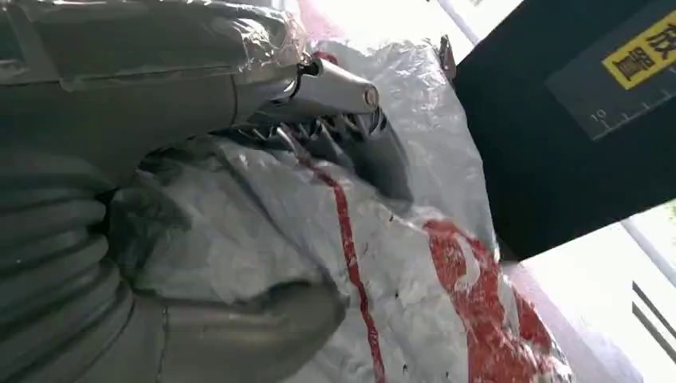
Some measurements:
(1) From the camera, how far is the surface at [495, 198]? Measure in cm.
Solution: 28.0 centimetres.
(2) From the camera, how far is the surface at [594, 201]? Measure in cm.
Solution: 23.8 centimetres.
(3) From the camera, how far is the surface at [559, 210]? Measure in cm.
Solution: 25.4 centimetres.
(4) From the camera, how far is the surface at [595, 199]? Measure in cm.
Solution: 23.8 centimetres.
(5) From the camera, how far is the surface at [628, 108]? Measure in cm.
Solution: 20.8 centimetres.
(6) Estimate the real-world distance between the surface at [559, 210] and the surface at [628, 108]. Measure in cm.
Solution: 8.1 centimetres.
